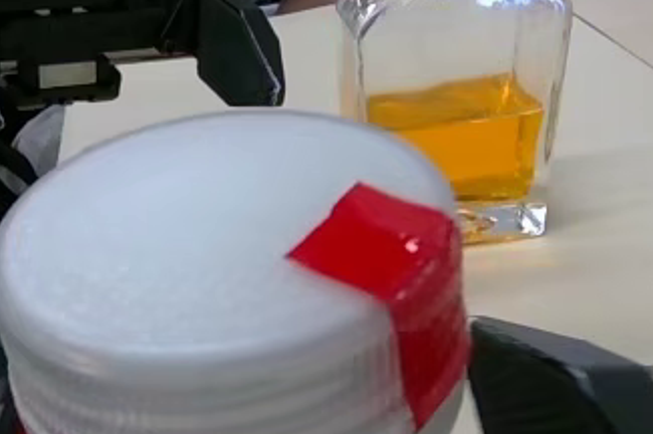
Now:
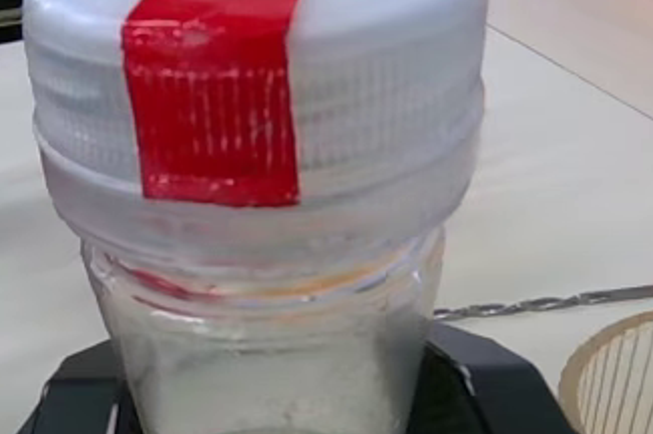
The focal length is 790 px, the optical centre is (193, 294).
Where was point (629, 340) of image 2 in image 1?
out of view
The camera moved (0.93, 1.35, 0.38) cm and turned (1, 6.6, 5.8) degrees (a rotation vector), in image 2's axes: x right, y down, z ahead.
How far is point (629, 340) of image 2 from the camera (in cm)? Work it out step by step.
In image 1: out of view, so can't triangulate
Depth ≈ 16.7 cm
